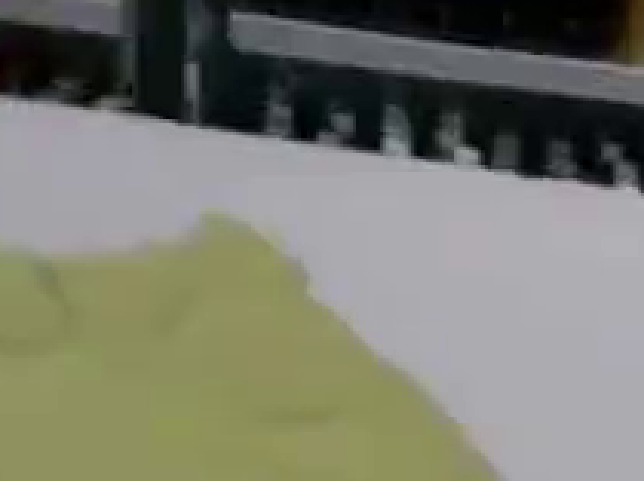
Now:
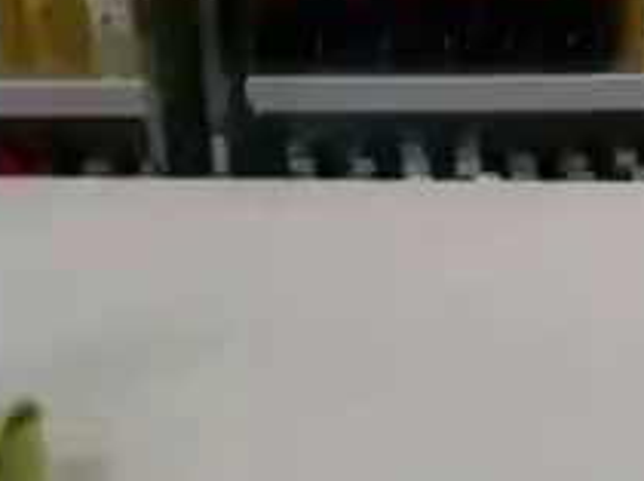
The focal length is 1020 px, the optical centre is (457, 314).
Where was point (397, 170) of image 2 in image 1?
[376, 130]
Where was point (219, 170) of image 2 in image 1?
[191, 101]
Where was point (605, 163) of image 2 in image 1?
[590, 154]
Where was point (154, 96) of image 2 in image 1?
[132, 16]
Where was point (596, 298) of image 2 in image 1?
[531, 305]
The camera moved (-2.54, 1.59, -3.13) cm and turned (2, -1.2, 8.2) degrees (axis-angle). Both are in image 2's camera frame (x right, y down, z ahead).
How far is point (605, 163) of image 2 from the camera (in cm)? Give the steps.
Match in image 1: (590, 154)
Lens distortion: small
Without the rotation = (590, 154) rotated by (-2, 1.2, -8.2) degrees = (589, 171)
Shift in x = 589 - 605 = -16 px
Pixels from centre = 589 - 457 = 132 px
Depth = (focal length · move right - pixels from centre · move ahead) / shift = (1020 · (-2.54) - 132 · (-3.13)) / (-16) = (-2590.8 - (-413.16)) / (-16) = -2177.64 / (-16) = 136.1 cm
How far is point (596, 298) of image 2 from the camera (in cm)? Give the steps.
Match in image 1: (531, 305)
Lens distortion: small
Without the rotation = (531, 305) rotated by (-2, 1.2, -8.2) degrees = (553, 328)
Shift in x = 553 - 596 = -43 px
Pixels from centre = 553 - 457 = 96 px
Depth = (focal length · move right - pixels from centre · move ahead) / shift = (1020 · (-2.54) - 96 · (-3.13)) / (-43) = (-2590.8 - (-300.48)) / (-43) = -2290.32 / (-43) = 53.3 cm
